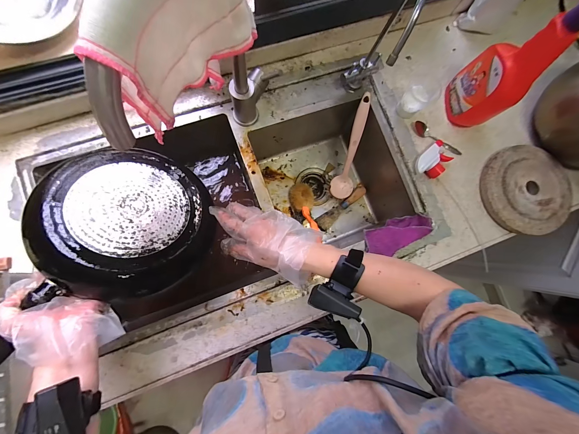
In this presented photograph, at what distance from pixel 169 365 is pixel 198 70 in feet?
1.62

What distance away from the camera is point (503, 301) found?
1.49 metres

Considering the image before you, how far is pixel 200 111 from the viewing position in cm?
53.4

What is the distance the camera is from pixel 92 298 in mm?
342

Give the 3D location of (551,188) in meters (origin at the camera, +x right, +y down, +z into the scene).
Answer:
(0.617, -0.067, 0.592)

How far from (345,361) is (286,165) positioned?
0.53m

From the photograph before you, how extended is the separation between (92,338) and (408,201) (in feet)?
2.01

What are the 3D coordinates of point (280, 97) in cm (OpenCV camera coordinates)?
(-2.1, -26.7, 56.1)

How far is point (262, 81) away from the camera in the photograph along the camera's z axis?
0.50 meters

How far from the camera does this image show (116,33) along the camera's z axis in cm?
17.2

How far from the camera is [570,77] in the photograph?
1.844ft

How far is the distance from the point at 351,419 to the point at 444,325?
0.436 feet

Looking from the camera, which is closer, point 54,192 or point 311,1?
point 54,192

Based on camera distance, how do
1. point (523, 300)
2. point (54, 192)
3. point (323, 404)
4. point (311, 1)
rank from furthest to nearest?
point (523, 300), point (311, 1), point (54, 192), point (323, 404)

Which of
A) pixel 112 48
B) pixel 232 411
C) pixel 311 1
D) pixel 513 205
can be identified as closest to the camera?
pixel 112 48

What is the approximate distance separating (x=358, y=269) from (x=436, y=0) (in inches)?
26.18

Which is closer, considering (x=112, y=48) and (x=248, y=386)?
(x=112, y=48)

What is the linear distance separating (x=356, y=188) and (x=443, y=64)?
36.4 centimetres

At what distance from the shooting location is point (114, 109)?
0.692ft

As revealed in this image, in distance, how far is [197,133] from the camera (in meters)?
0.63

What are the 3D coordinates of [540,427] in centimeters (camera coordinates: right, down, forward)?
(16.3, 13.7, 16.3)

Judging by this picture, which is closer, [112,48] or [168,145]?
[112,48]

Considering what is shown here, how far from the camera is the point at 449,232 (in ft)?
1.88
